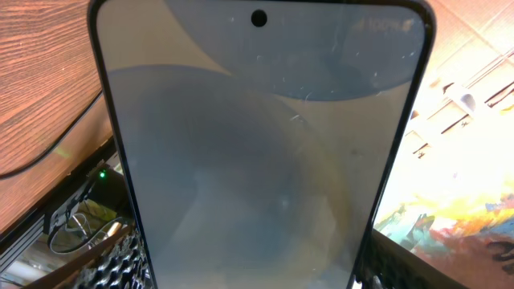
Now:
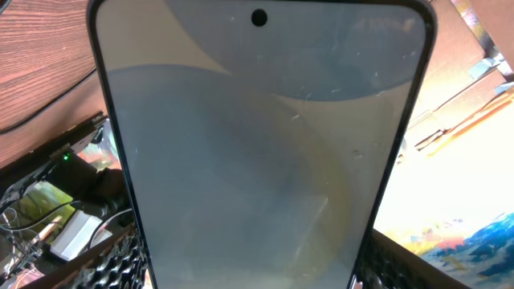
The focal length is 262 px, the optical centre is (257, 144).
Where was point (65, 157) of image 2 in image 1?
[101, 174]
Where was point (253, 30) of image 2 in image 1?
moved
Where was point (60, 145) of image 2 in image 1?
[95, 163]
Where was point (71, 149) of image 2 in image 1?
[107, 165]
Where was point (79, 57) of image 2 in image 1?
[86, 74]
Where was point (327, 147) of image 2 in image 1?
moved
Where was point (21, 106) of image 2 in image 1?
[38, 138]
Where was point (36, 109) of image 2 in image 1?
[57, 136]
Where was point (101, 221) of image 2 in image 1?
hidden
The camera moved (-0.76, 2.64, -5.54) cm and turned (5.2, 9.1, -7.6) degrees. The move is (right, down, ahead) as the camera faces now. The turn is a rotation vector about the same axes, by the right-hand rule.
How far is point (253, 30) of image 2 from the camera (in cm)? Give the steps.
In image 1: it moved, so can't triangulate
Depth ≈ 5.7 cm
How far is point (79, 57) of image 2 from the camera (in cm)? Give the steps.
In image 1: (86, 74)
Lens distortion: small
Without the rotation = (86, 74) rotated by (-5.2, -9.1, 7.6) degrees = (36, 65)
Disparity in x = 36 - 79 = -43 px
Pixels from centre = 36 - 257 = -221 px
Depth = (focal length · move right - pixels from centre · move ahead) / disparity = (262 · (-0.76) - (-221) · (-5.54)) / (-43) = (-199.12 - 1224.34) / (-43) = -1423.46 / (-43) = 33.1 cm
